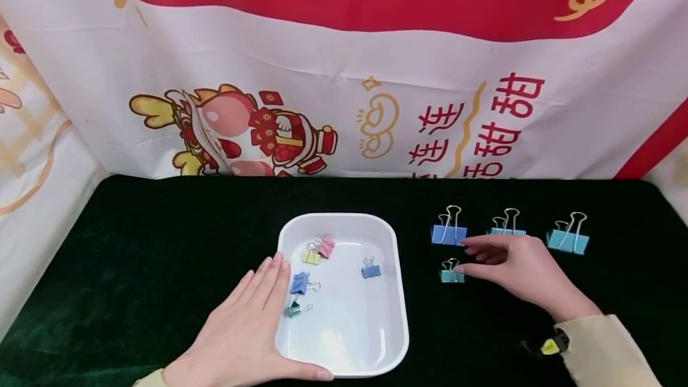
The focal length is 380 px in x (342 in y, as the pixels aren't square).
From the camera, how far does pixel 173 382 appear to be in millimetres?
340

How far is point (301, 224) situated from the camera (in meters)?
0.562

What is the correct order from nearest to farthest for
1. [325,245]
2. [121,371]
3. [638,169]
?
1. [121,371]
2. [325,245]
3. [638,169]

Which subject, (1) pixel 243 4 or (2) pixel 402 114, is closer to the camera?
(1) pixel 243 4

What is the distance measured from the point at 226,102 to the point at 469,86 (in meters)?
0.365

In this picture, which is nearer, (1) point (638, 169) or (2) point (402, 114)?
(2) point (402, 114)

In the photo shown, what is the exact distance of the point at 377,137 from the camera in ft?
2.080

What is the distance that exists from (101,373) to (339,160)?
489mm

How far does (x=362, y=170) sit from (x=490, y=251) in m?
0.275

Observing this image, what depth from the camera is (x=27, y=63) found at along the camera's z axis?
52.6 centimetres

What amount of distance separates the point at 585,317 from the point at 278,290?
1.090 ft

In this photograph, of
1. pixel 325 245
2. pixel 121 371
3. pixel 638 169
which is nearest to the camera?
pixel 121 371

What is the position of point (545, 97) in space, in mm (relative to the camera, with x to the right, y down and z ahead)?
(286, -152, 564)

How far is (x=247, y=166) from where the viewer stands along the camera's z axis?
690mm

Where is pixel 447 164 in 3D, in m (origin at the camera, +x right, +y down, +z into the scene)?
(0.184, -0.058, 0.696)

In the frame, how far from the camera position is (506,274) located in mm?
472

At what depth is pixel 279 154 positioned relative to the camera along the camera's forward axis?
69.5 centimetres

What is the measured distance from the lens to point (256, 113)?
24.38 inches

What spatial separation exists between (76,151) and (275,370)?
535 mm

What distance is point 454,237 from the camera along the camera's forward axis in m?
0.594

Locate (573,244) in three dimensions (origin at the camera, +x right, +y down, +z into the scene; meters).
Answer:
(0.350, 0.087, 0.597)

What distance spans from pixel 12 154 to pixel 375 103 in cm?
51.5
